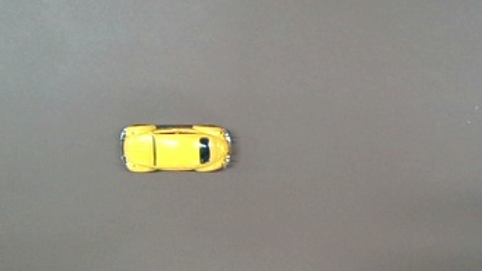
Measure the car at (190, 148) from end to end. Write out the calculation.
Physical size ~ 10.9 cm
Edges: (121, 148), (231, 148)
Size in pixels = 231 - 121 = 110 px
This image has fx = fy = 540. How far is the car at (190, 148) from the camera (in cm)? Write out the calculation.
Depth = focal length * physical size / size in pixels = 540 * 10.9 / 110 = 53.5 cm
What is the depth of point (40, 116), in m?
0.558
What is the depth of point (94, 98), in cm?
55.5
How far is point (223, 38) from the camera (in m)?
0.546
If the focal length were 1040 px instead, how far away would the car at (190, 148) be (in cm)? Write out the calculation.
Depth = focal length * physical size / size in pixels = 1040 * 10.9 / 110 = 103.1 cm
